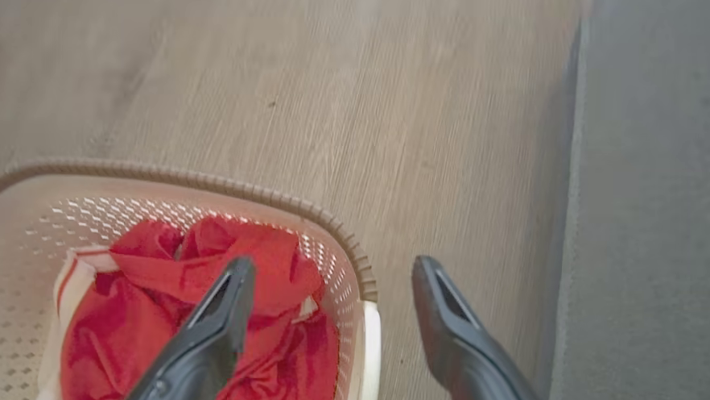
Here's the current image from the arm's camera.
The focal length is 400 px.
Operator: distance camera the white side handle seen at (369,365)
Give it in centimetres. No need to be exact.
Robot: 22 centimetres.
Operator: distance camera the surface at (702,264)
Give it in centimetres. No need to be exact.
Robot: 18 centimetres.
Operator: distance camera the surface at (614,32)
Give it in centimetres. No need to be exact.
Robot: 28 centimetres.
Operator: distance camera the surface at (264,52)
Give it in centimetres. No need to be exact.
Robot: 46 centimetres.
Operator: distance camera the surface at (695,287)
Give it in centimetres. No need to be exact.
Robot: 18 centimetres.
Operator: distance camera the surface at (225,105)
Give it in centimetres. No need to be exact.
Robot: 44 centimetres.
